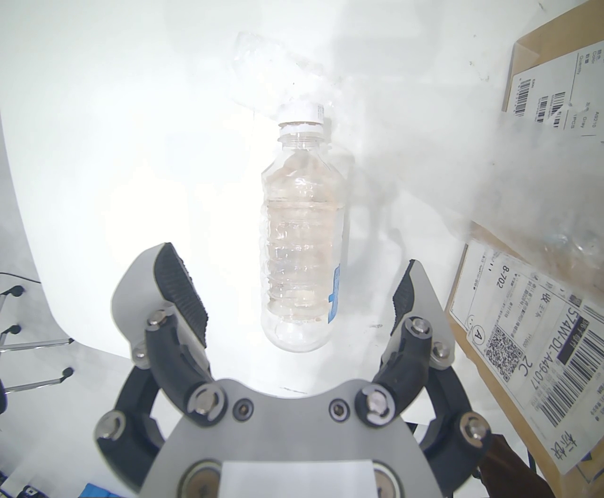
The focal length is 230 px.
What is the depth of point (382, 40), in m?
0.149
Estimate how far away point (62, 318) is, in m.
0.304
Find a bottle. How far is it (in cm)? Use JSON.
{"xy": [303, 210], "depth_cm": 14.2}
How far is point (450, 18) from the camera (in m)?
0.138
